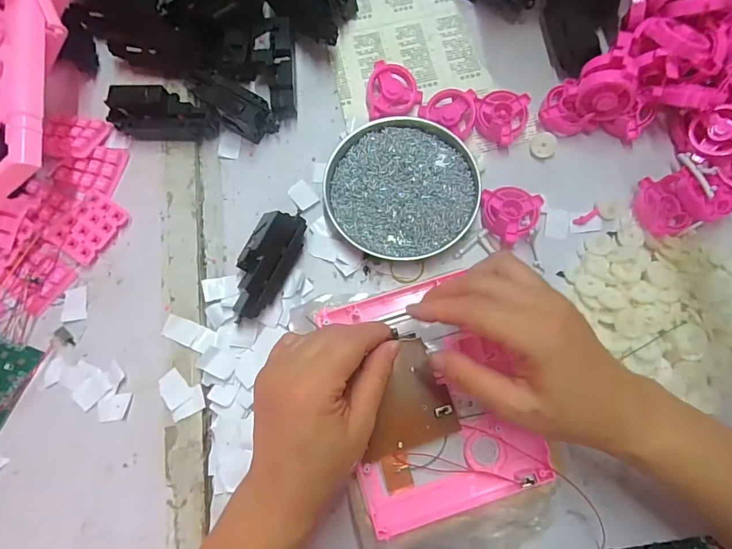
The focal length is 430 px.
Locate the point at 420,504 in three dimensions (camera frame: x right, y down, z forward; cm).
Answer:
(3.9, 16.3, 30.4)

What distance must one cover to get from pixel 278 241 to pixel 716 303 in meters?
0.371

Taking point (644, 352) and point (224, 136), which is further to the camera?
point (224, 136)

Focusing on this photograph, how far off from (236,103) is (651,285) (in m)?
0.395

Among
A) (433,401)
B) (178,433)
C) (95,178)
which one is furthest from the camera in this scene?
(95,178)

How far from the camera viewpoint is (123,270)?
15.50 inches

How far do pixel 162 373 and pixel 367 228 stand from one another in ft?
0.699

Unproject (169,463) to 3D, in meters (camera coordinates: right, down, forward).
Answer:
(-0.154, 0.149, 0.343)

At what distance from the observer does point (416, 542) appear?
296 mm

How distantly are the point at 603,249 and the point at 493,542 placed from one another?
0.837ft

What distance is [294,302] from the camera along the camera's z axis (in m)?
0.375

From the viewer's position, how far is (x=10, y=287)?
384 millimetres

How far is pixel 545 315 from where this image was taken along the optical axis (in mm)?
229

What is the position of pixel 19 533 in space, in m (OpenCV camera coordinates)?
(-0.268, 0.200, 0.342)

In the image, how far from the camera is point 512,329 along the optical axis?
231 mm

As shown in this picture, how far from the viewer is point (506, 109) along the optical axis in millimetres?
402

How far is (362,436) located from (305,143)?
288 mm

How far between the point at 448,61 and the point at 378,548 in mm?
439

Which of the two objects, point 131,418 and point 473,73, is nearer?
point 131,418

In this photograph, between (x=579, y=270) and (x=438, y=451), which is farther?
(x=579, y=270)

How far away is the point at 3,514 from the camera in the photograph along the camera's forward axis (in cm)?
34.6

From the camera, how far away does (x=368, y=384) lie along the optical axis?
0.264m

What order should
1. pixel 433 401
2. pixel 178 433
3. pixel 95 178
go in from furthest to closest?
pixel 95 178 → pixel 178 433 → pixel 433 401
